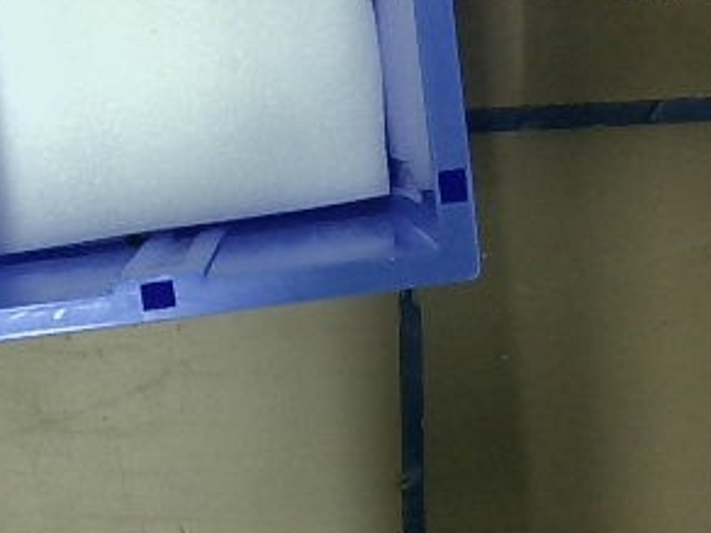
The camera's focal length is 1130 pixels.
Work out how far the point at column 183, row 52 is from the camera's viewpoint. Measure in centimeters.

~44.2 cm

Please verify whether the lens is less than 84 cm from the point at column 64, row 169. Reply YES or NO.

YES

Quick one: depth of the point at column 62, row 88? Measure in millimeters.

~439 mm

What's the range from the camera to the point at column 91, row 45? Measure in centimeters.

~43.9 cm

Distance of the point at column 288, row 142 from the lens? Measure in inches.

~17.7 in

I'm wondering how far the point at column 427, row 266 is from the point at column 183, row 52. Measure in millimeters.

~153 mm

